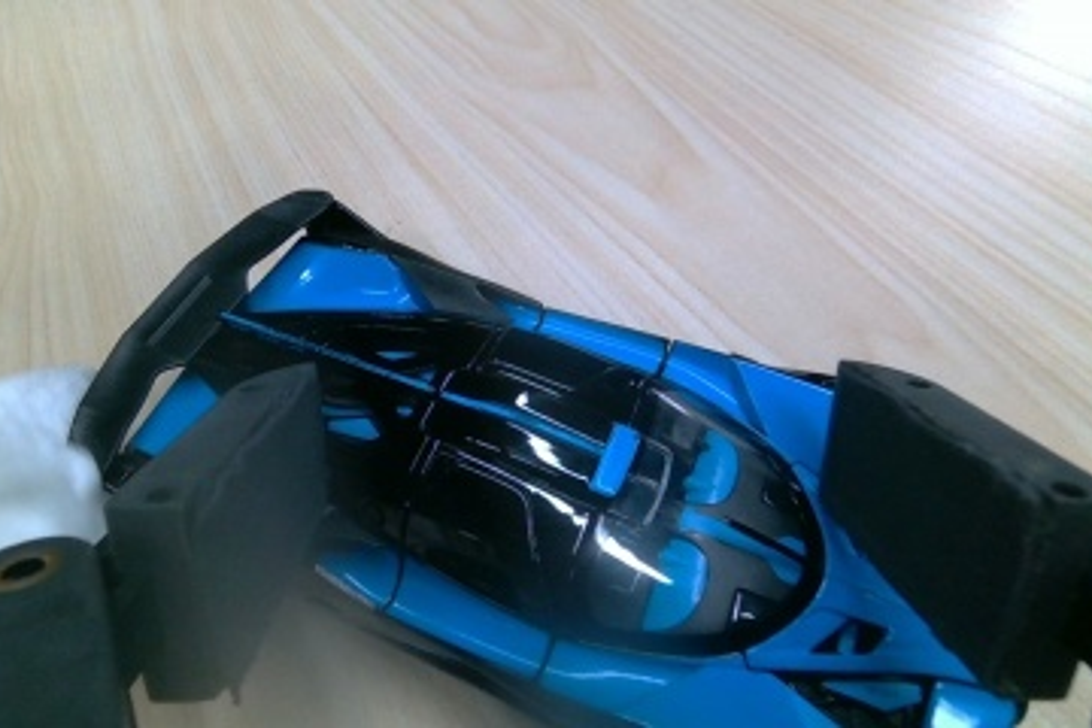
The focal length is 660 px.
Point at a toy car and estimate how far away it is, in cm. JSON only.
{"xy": [577, 529], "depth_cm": 9.2}
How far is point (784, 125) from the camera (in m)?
0.187
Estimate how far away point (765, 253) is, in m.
0.160
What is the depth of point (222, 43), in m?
0.243
